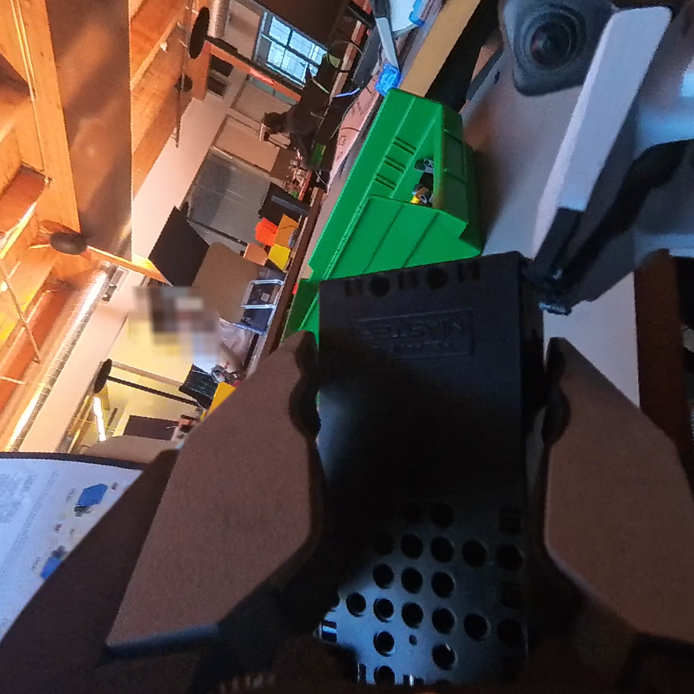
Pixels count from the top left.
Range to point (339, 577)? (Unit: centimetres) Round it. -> Roughly 12 cm.
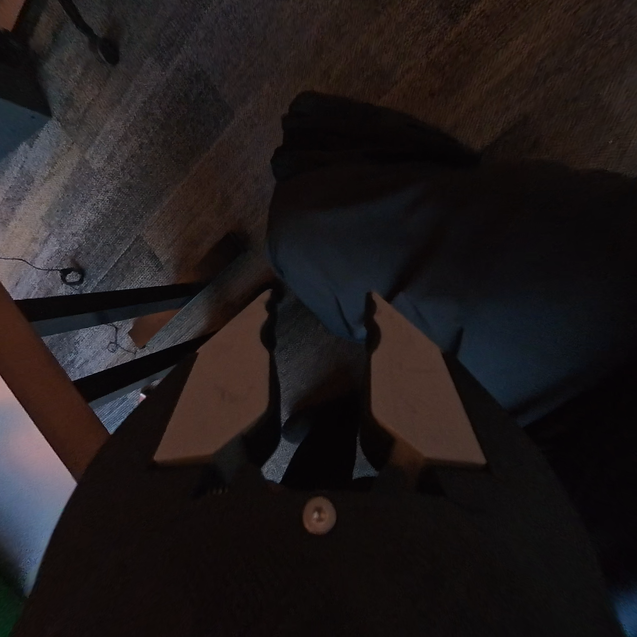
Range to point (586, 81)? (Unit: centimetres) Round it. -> Roughly 57 cm.
